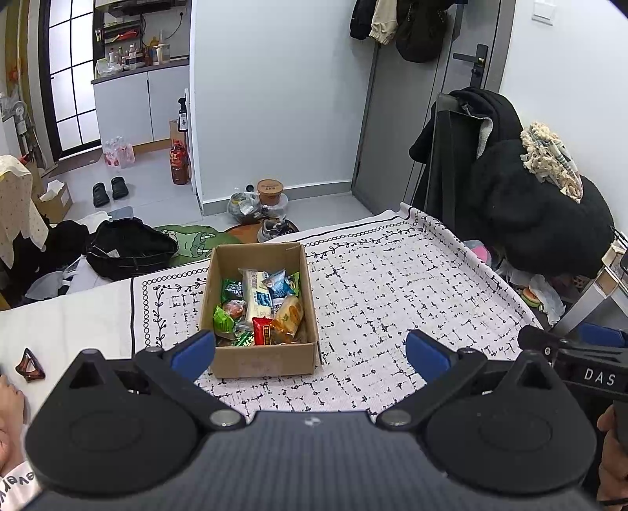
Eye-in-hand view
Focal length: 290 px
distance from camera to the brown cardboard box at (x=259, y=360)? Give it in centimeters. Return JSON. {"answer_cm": 36.2}
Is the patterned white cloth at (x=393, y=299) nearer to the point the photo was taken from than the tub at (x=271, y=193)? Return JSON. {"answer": true}
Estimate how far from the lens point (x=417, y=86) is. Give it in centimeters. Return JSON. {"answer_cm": 111.1}
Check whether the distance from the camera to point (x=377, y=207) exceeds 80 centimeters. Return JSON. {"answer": true}
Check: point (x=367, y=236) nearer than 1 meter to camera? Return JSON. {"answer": true}
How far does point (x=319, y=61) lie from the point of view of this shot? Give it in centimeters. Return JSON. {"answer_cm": 120.9}
